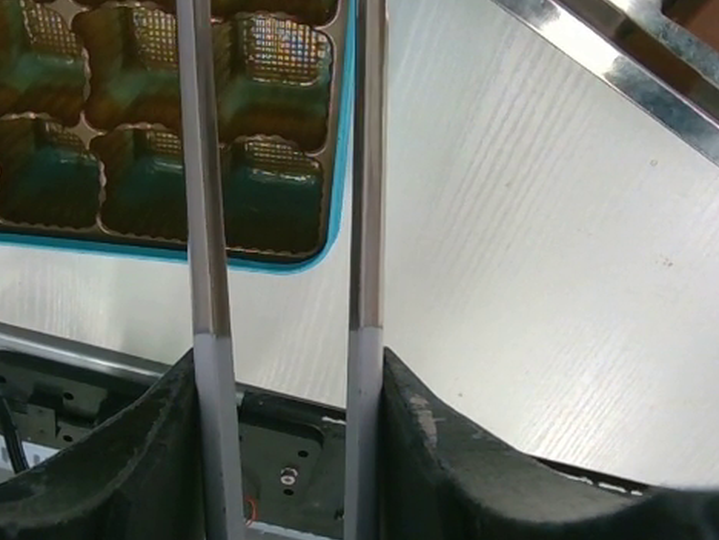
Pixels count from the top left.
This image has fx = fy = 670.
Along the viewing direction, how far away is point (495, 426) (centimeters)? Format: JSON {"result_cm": 38.1}
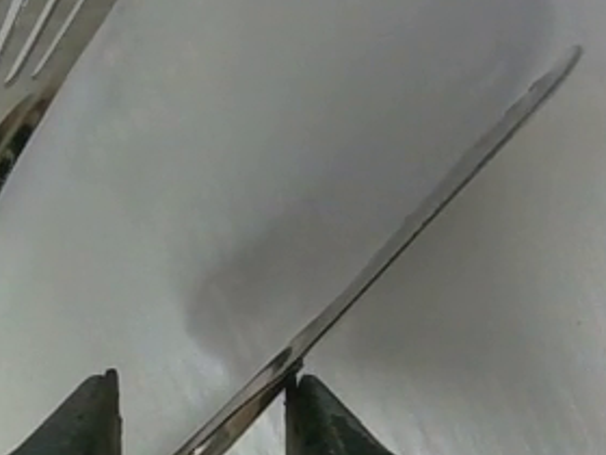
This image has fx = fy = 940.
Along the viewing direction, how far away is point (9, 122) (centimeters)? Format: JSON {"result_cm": 16.8}
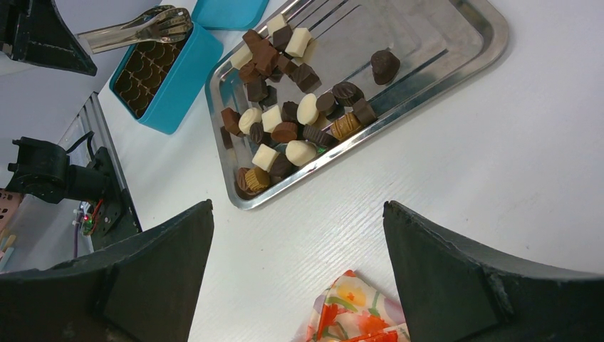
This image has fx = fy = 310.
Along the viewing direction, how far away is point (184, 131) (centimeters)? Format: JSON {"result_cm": 51.0}
